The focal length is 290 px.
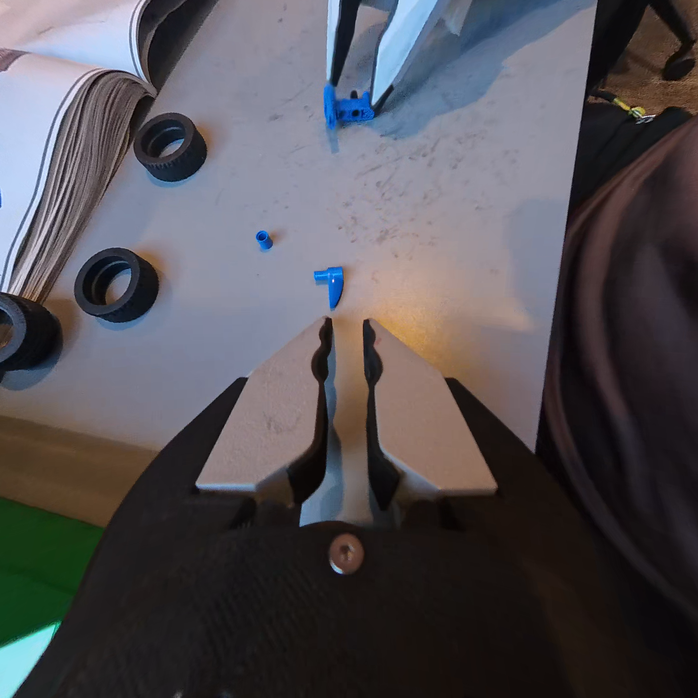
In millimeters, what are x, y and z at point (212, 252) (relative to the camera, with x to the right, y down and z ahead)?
(-84, -59, 179)

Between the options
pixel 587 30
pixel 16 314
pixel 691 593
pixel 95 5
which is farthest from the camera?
pixel 95 5

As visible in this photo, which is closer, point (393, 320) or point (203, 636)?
point (203, 636)

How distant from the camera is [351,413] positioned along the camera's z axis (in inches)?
5.75

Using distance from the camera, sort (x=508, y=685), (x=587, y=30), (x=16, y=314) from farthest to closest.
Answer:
1. (x=587, y=30)
2. (x=16, y=314)
3. (x=508, y=685)

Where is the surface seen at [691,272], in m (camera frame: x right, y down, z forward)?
(0.129, -0.029, 0.110)

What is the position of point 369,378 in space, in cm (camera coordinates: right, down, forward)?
(0.9, 1.2, 12.1)

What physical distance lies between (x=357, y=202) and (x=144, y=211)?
0.142 m

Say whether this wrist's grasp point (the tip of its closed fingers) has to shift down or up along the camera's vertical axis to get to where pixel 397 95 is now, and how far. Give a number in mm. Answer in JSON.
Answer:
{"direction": "up", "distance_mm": 148}

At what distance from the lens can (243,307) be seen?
16.8cm

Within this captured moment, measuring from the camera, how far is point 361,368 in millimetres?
151

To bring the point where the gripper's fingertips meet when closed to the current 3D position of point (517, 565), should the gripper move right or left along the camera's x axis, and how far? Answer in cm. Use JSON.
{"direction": "right", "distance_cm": 2.8}

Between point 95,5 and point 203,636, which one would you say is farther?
point 95,5

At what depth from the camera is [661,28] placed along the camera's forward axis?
3.144ft

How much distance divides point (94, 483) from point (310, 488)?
5.94 inches

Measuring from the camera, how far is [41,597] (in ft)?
0.290

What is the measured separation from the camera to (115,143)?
201mm

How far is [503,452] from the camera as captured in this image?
0.071 meters

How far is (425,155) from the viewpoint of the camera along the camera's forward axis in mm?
175

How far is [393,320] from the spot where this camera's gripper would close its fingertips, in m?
0.024

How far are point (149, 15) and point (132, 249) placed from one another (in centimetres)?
17.5

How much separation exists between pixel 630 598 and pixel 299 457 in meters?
0.220

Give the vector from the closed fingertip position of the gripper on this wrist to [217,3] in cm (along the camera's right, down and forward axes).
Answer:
(-10.5, -26.1, 8.1)

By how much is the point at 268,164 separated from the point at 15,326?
169mm

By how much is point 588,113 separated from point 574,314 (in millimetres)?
207

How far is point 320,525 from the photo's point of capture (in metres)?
0.136

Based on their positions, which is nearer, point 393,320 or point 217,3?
point 393,320
